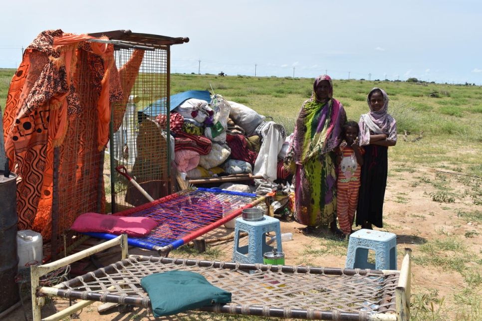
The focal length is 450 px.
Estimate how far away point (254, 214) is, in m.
4.102
